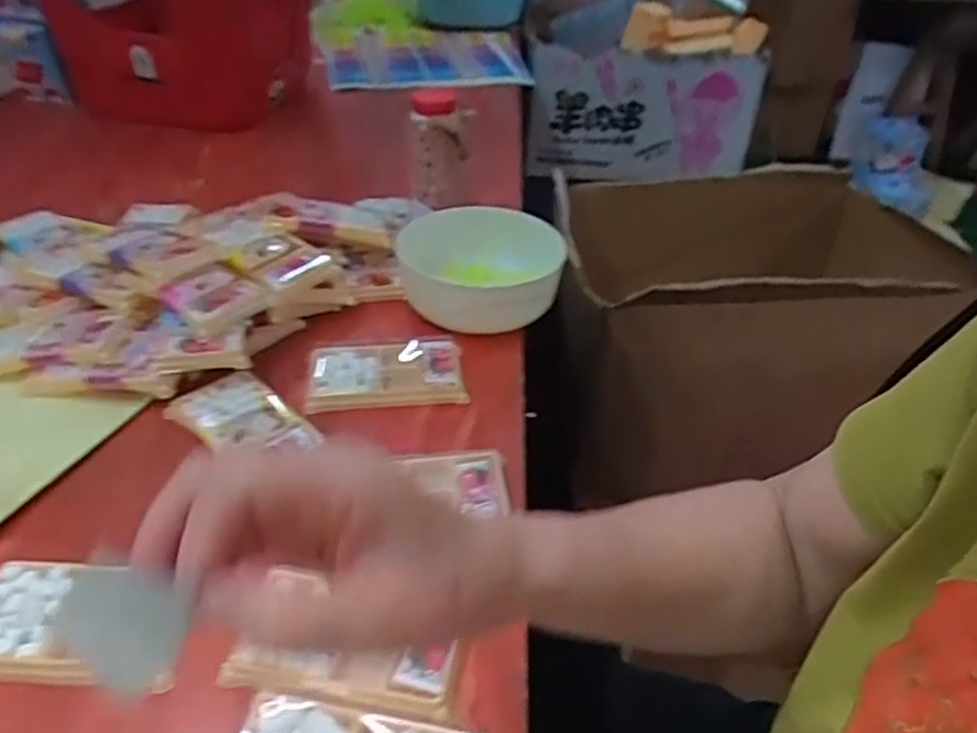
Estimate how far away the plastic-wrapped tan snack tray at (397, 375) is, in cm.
64.8
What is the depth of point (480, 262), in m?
0.71
